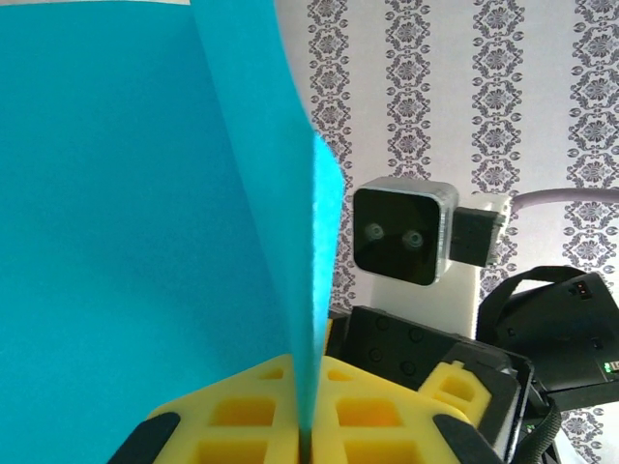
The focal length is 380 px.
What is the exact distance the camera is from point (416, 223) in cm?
15.9

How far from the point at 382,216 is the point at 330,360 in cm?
9.3

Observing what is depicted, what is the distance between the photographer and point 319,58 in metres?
0.672

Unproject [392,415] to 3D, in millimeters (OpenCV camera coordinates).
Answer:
(16, 33, 69)

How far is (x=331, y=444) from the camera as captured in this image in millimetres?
56

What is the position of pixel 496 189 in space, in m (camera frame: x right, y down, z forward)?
(0.315, -0.074, 0.617)

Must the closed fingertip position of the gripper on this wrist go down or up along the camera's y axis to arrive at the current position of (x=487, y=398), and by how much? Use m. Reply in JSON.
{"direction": "down", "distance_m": 0.019}

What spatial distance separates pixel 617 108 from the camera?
21.80 inches

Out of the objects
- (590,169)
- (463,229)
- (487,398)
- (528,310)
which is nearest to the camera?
(487,398)

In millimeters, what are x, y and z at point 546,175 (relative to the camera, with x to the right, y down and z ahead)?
(383, -94, 592)

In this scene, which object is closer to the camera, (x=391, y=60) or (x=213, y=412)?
(x=213, y=412)

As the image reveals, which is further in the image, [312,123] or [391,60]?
[312,123]

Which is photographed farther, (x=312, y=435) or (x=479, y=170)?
(x=479, y=170)

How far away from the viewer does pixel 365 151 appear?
66.9 cm

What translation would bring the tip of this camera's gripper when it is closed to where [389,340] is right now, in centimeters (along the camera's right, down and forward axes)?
(3.9, 1.4, 8.0)

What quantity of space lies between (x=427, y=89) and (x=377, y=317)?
557mm

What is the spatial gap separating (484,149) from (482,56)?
14.5cm

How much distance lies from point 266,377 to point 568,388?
0.207 metres

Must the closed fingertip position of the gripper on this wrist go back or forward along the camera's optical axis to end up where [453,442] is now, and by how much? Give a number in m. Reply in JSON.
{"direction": "back", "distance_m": 0.037}

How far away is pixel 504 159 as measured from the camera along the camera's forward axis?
0.608m

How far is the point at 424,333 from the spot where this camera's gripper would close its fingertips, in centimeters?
9.0

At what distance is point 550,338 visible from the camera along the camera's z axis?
20.2 centimetres

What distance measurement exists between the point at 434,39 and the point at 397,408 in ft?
2.227

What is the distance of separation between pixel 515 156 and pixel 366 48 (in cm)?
30.5

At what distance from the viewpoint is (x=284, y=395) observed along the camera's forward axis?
0.230 ft

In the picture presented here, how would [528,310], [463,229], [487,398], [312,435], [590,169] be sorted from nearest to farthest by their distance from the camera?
[312,435] < [487,398] < [463,229] < [528,310] < [590,169]

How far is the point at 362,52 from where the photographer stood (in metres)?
0.650
